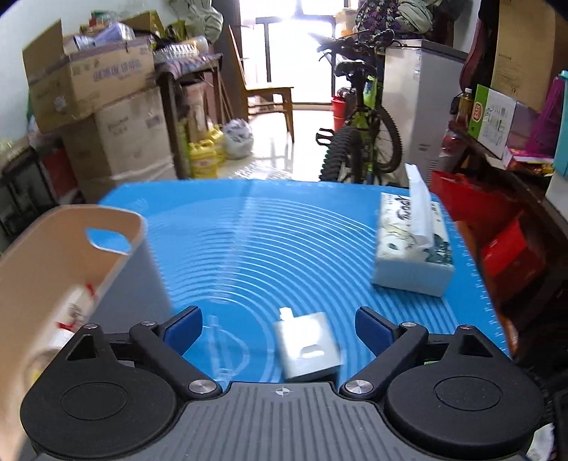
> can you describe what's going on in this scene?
a black gripper is reaching over a bright blue work surface with a small white bottle-like object in front of it and a tissue box further back. there's an open cardboard box on the left. behind the table is a cluttered room with stacked boxes, a wooden chair and a bike near a bright doorway.
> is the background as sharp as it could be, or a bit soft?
the background looks a bit soft, and the light by the doorway is blown out.
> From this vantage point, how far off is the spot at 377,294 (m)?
0.287 meters.
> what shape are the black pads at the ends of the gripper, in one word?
round
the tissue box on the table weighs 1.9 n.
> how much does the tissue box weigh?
the tissue box weighs 1.9 n.
